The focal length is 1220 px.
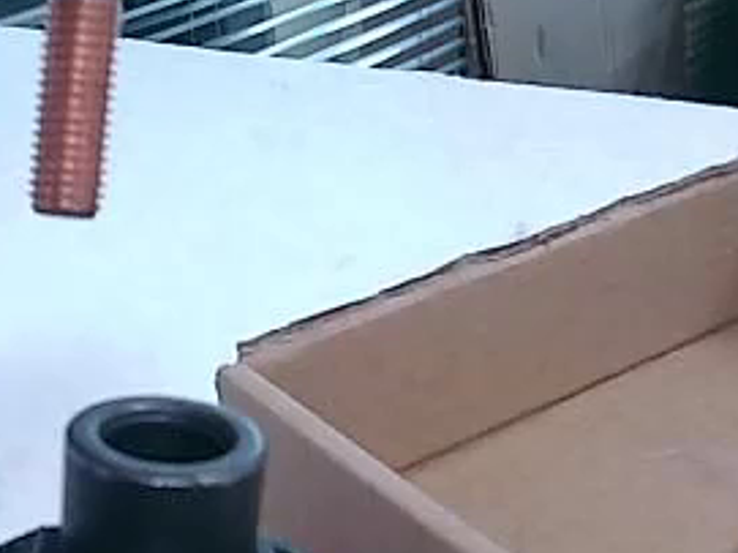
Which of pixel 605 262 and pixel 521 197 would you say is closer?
pixel 605 262

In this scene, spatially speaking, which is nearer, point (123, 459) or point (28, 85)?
point (123, 459)

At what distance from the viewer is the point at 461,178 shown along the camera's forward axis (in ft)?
1.437

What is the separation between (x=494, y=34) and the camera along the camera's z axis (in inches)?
54.25

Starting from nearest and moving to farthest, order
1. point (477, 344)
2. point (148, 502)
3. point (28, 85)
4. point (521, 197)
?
point (148, 502) < point (477, 344) < point (521, 197) < point (28, 85)

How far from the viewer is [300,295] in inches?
14.05

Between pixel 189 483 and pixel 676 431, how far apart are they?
183mm

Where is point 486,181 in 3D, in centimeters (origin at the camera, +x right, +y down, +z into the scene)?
(3.9, -3.2, 43.4)

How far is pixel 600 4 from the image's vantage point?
1.482m

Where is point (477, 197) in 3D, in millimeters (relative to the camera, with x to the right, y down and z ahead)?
(36, -26, 421)

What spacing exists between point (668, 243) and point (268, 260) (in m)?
0.137

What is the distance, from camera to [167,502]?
11.3cm

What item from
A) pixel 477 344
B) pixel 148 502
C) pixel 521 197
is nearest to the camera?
pixel 148 502

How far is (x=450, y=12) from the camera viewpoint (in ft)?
4.479

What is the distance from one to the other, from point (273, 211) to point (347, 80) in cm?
15.8

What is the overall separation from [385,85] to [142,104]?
0.347 ft

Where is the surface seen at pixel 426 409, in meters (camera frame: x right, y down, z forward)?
(0.012, 0.027, 0.249)

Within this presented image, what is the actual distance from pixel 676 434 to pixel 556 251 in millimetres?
49

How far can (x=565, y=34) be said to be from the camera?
1.453 metres

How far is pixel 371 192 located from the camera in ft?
1.413

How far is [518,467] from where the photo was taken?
261 mm

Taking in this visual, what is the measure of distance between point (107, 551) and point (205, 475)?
0.012 meters

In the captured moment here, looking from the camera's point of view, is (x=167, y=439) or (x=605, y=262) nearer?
(x=167, y=439)
